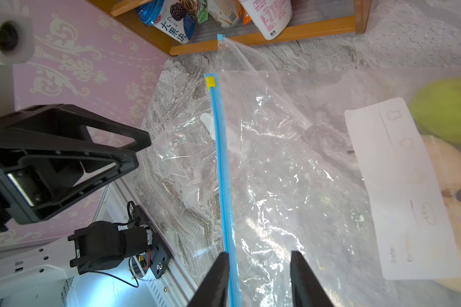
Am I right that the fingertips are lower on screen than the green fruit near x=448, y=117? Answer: Yes.
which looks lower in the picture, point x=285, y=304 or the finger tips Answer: Point x=285, y=304.
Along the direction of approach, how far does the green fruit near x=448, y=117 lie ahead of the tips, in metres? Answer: Approximately 0.117 metres.
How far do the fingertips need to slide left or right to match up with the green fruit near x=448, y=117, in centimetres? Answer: 18.7 centimetres to the right.
